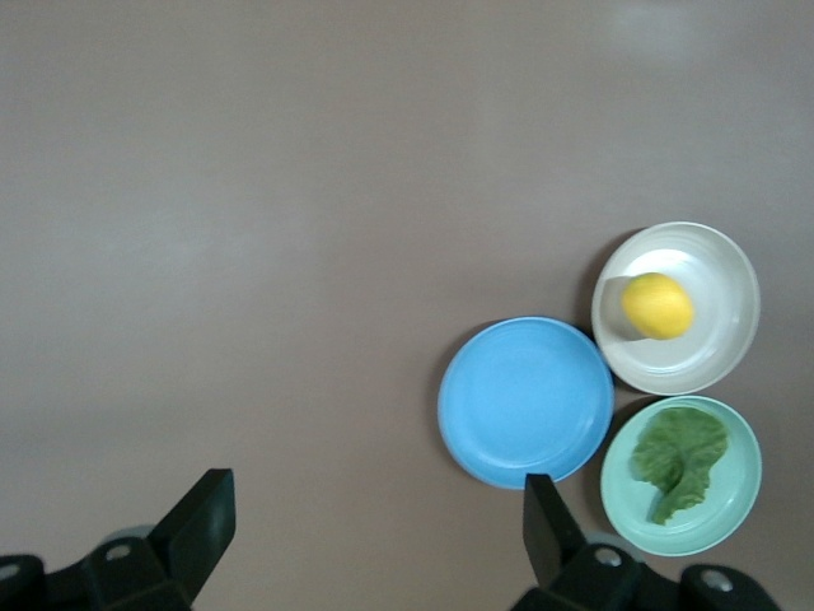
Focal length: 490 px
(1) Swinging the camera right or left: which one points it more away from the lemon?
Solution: left
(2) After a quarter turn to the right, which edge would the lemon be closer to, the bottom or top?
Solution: bottom
